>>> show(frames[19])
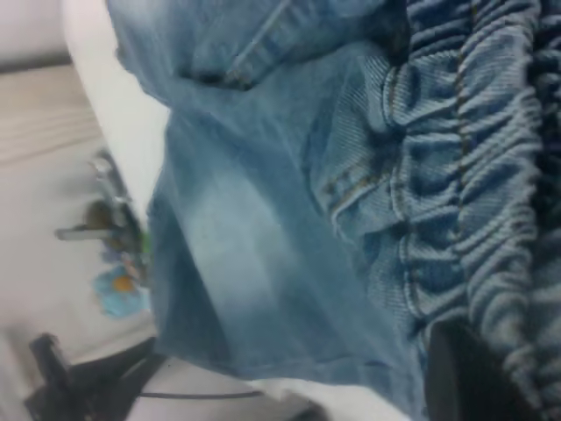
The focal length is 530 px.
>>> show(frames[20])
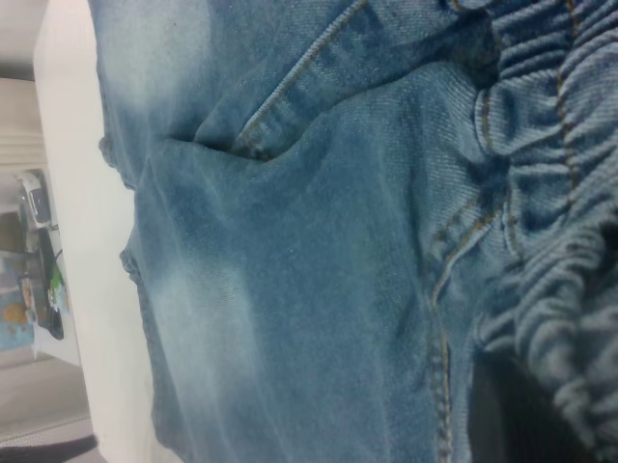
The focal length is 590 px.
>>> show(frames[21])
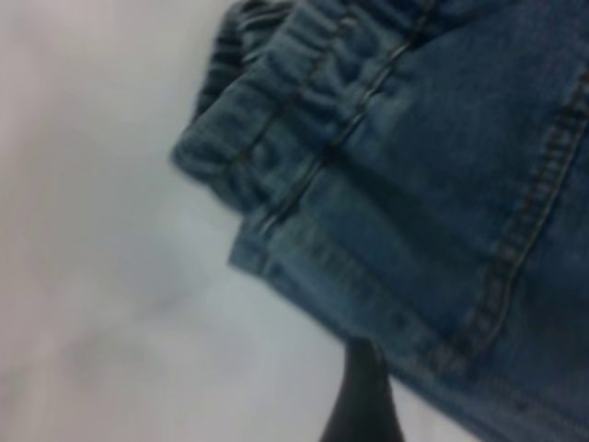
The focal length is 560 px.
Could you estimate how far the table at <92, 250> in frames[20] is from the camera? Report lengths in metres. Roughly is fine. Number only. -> 0.7
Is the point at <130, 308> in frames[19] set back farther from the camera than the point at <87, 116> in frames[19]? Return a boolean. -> true
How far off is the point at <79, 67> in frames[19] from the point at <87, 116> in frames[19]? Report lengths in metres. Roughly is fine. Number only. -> 0.1
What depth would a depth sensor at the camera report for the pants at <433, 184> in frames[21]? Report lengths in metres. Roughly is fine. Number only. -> 0.2
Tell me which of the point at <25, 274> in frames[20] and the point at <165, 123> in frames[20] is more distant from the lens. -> point at <25, 274> in frames[20]
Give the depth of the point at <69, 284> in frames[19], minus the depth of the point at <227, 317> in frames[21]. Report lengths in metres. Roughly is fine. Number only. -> 2.3
